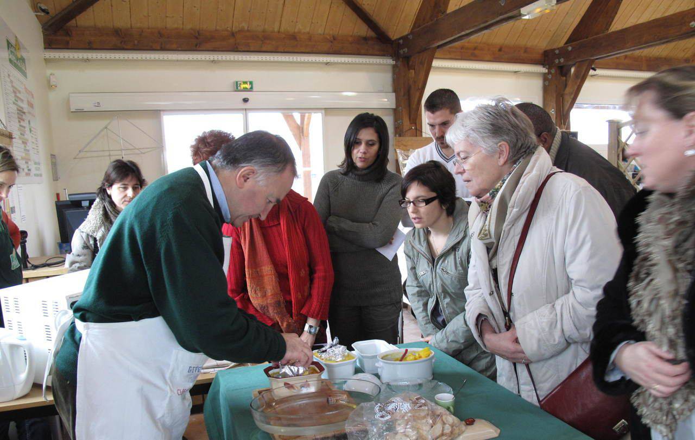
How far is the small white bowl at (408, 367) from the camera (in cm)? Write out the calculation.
Edges: (376, 365), (433, 361)
Real size ≈ 16.9 cm
Size in pixels = √((433 − 376)² + (365 − 361)²) = 57 px
Focal length ≈ 490 px
Distance from the camera = focal length × real size / size in pixels = 490 × 16.9 / 57 = 145.3 cm
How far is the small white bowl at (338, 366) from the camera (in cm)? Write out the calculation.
Edges: (316, 359), (356, 358)
Real size ≈ 12.3 cm
Size in pixels = √((356 − 316)² + (359 − 358)²) = 40 px
Distance from the camera = focal length × real size / size in pixels = 490 × 12.3 / 40 = 150.7 cm
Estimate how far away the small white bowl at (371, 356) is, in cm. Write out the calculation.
Edges: (352, 347), (397, 347)
Real size ≈ 15.0 cm
Size in pixels = 397 − 352 = 45 px
Distance from the camera = focal length × real size / size in pixels = 490 × 15.0 / 45 = 163.3 cm
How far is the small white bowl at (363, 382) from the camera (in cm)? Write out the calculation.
Edges: (347, 379), (381, 386)
Real size ≈ 9.5 cm
Size in pixels = √((381 − 347)² + (386 − 379)²) = 35 px
Distance from the camera = focal length × real size / size in pixels = 490 × 9.5 / 35 = 133.0 cm
